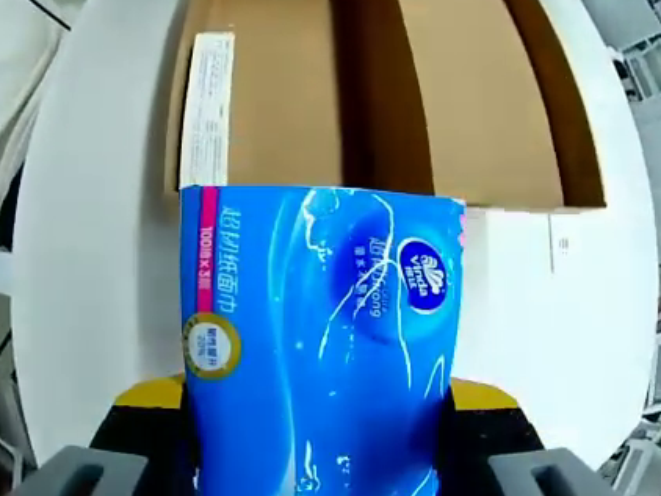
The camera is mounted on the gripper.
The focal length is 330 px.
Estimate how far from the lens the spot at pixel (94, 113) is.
Roughly 8.2 in from the viewpoint.
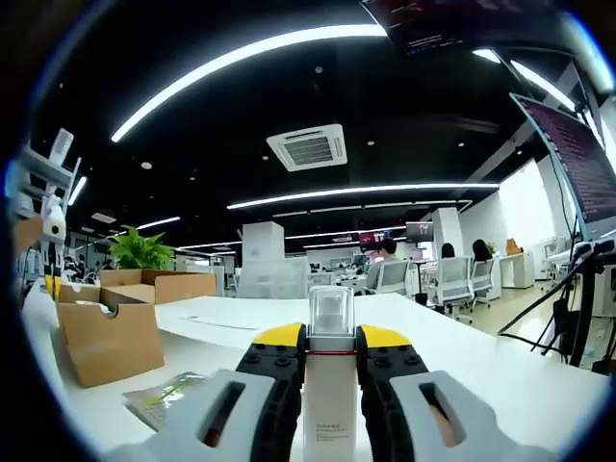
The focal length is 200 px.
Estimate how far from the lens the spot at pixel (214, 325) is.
Roughly 16.8 in from the viewpoint.
